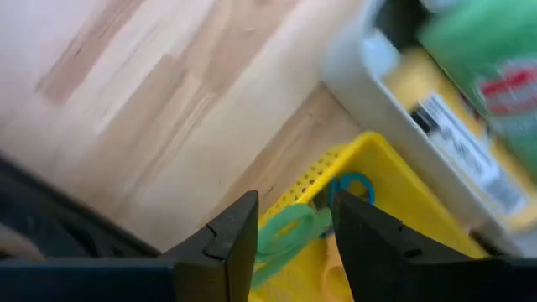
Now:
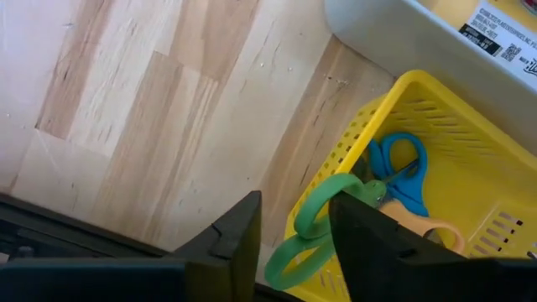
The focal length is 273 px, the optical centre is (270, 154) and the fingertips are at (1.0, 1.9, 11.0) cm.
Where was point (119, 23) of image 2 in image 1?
[138, 25]
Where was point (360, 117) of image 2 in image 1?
[326, 156]
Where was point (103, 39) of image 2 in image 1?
[121, 33]
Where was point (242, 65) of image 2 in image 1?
[240, 85]
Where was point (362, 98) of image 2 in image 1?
[332, 138]
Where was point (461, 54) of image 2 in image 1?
[407, 128]
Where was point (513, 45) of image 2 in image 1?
[448, 128]
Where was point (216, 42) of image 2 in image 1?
[223, 59]
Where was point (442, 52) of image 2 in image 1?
[395, 123]
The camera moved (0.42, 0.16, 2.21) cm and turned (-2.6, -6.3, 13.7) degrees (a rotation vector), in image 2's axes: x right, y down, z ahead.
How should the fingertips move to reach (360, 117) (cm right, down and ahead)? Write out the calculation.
Same point in image 1: (326, 156)
Lens distortion: small
With the camera's turn undone = (326, 156) rotated by (2.6, 6.3, -13.7) degrees = (355, 126)
Disparity in y = 126 − 117 = 9 px, too small to triangulate
Depth by eye ≈ 15.0 cm
Right of the camera = (x − centre x) × depth / focal length = (360 − 270) × 15.0 / 273 = 4.9 cm
Down from the camera = (y − centre y) × depth / focal length = (117 − 154) × 15.0 / 273 = -2.0 cm
From the fingertips = (right, down, depth) − fingertips = (4.9, -2.0, 15.0) − (1.0, 1.9, 11.0) = (3.9, -3.9, 4.0) cm
Would the fingertips close on that exact spot? no
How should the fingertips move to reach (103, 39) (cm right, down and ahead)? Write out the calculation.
Same point in image 1: (121, 33)
Lens distortion: small
With the camera's turn undone = (121, 33) rotated by (2.6, 6.3, -13.7) degrees = (131, 59)
Disparity in x = 131 − 103 = 28 px
Pixels from centre = 131 − 270 = -139 px
Depth = (focal length × move right − pixels from centre × move ahead) / disparity = (273 × 0.42 − (-139) × 2.21) / 28 = (114.66 − (-307.19)) / 28 = 421.85 / 28 = 15.1 cm
Right of the camera ≈ -9.4 cm
Down from the camera ≈ -6.4 cm
From the fingertips = (right, down, depth) − fingertips = (-9.4, -6.4, 15.1) − (1.0, 1.9, 11.0) = (-10.4, -8.3, 4.1) cm
Would the fingertips close on that exact spot? no
